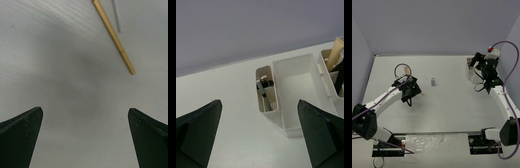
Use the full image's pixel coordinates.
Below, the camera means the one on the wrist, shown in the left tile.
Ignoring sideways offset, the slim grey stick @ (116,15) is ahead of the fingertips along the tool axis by 12 centimetres.
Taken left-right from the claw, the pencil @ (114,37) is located 4 centimetres right.
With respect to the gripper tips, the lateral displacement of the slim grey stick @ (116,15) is 4 centimetres right.
